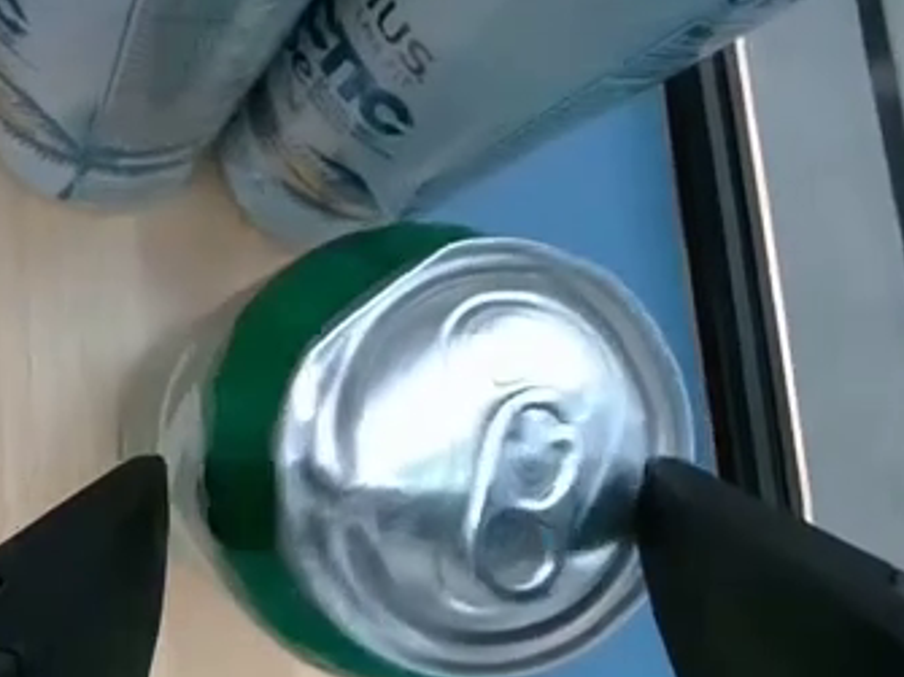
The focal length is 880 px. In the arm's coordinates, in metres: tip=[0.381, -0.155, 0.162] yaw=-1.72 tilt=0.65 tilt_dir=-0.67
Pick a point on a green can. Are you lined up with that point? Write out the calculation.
Green can: at (443, 494)
Spot straight below the gripper: (416, 499)
Offset right in the image ≈ 0.000 m
Offset up in the image ≈ 0.001 m
Image right, in the arm's axes = (cos(yaw), sin(yaw)) = (cos(-1.72), sin(-1.72)) = (-0.149, -0.989)
Image up, in the arm's axes = (-sin(yaw), cos(yaw)) = (0.989, -0.149)
Move = offset right · image right + offset up · image up = 0.000 · (-0.149, -0.989) + 0.001 · (0.989, -0.149) = (0.001, 0.000) m
New position = tip + move = (0.381, -0.155) + (0.001, 0.000) = (0.382, -0.155) m
Length of the move = √(0.001² + 0.000²) = 0.001 m
Lined up (within 0.02 m)? 0.001 < 0.02, so yes
